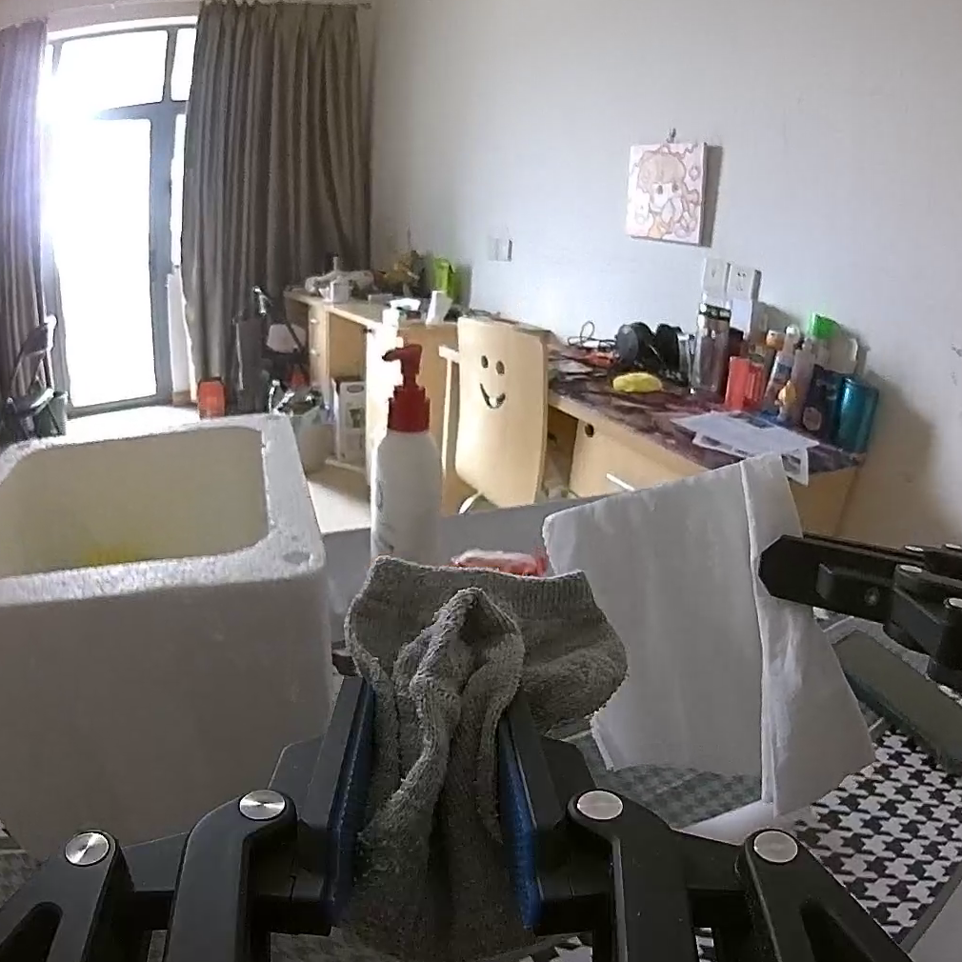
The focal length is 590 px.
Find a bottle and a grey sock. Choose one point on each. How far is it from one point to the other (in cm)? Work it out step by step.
Bottle: at (405, 470), depth ≈ 35.7 cm
Grey sock: at (448, 646), depth ≈ 11.4 cm
Difference across the image ≈ 6.7 cm
Depth difference = 35.7 - 11.4 = 24.3 cm
Straight-line distance = √(difference across the image² + depth difference²) = √(6.7² + 24.3²) = 25.2 cm
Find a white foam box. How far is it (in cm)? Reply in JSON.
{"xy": [114, 620], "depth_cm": 16.7}
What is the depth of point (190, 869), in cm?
6.4
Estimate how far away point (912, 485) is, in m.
0.91
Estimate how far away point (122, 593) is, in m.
0.17
